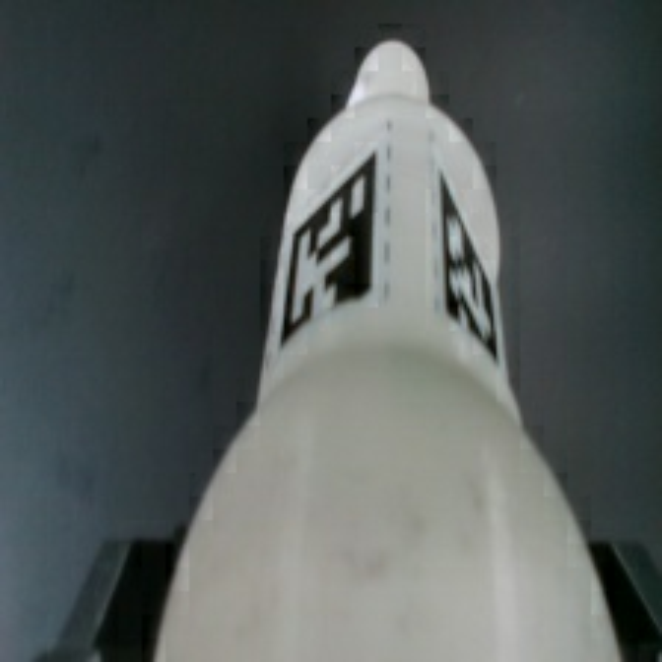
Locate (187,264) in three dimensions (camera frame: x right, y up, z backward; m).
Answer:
(-0.049, 0.011, -0.154)

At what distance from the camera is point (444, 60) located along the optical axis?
163 mm

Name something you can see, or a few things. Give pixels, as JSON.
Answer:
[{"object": "bulb", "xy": [379, 385]}]

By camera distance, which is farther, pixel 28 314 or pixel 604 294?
pixel 604 294

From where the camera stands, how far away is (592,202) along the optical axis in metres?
0.171

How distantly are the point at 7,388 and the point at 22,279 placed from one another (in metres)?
0.020

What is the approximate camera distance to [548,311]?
171 millimetres

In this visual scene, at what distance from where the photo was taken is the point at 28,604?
0.152 meters

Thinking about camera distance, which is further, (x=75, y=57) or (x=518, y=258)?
(x=518, y=258)

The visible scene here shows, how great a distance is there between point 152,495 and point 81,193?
0.195 feet

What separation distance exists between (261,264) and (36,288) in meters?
0.071

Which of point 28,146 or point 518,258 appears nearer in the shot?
point 28,146

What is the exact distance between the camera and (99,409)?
15.3cm

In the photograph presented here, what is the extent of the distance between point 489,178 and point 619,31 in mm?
58

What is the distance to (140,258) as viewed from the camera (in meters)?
0.153

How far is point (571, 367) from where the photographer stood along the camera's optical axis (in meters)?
0.173

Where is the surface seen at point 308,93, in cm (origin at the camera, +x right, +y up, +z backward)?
(-0.9, 4.4, -15.7)

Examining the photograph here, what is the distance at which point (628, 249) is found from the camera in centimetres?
17.4
